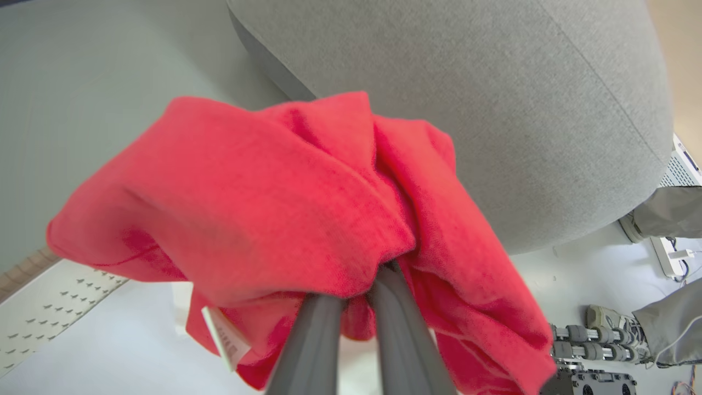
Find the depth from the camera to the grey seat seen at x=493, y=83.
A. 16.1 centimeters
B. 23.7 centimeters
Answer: B
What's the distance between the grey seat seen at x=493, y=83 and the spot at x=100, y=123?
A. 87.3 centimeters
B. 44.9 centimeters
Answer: B
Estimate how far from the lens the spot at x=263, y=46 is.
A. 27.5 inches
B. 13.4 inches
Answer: B
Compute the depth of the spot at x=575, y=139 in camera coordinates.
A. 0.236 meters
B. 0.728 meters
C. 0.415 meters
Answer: A
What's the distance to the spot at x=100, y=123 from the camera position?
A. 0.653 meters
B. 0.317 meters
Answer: B
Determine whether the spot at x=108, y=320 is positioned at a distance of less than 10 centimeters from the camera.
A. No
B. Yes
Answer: A
